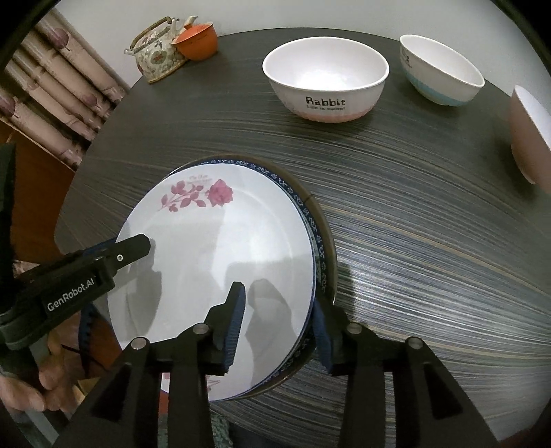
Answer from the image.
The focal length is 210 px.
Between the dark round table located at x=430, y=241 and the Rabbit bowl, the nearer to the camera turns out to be the dark round table.
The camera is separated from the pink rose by 5.4 inches.
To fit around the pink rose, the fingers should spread 0.7 inches.
